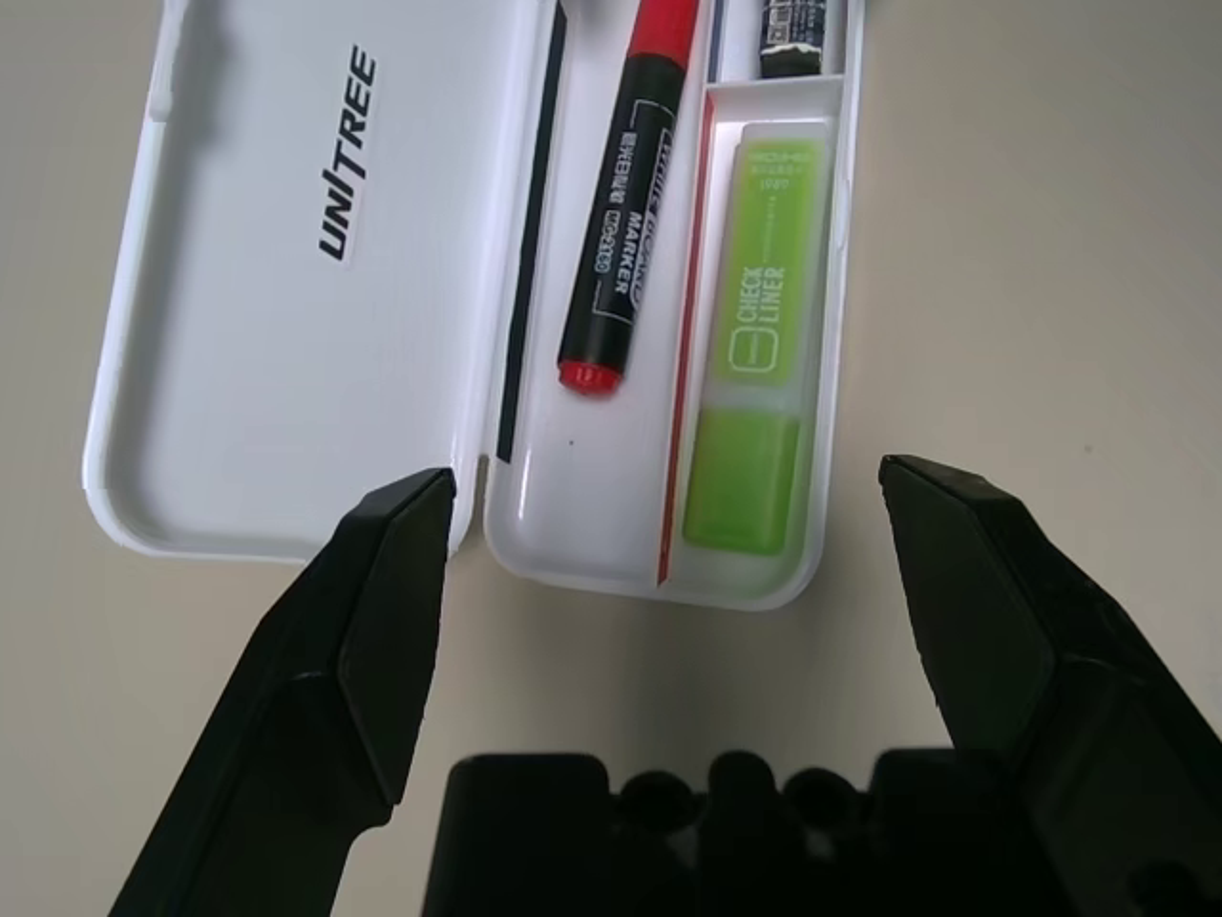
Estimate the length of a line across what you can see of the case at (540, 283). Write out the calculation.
True span ~ 16.0 cm
Edges: (120, 249), (842, 308)
Span in the image = sqrt((842 - 120)**2 + (308 - 249)**2) = 724 px
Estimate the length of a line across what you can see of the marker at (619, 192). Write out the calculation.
True span ~ 1.7 cm
Edges: (597, 188), (659, 201)
Span in the image = sqrt((659 - 597)**2 + (201 - 188)**2) = 63 px
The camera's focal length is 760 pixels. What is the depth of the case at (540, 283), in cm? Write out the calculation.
Distance = focal length * true span / span in the image = 760 * 16.0 / 724 = 16.8 cm
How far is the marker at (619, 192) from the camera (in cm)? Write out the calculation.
Distance = focal length * true span / span in the image = 760 * 1.7 / 63 = 20.5 cm
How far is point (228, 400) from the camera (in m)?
0.161
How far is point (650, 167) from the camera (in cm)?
19.9
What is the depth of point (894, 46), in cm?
20.2
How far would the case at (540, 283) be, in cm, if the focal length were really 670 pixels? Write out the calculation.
Distance = focal length * true span / span in the image = 670 * 16.0 / 724 = 14.8 cm
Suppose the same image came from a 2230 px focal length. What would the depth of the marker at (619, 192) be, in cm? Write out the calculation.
Distance = focal length * true span / span in the image = 2230 * 1.7 / 63 = 60.2 cm
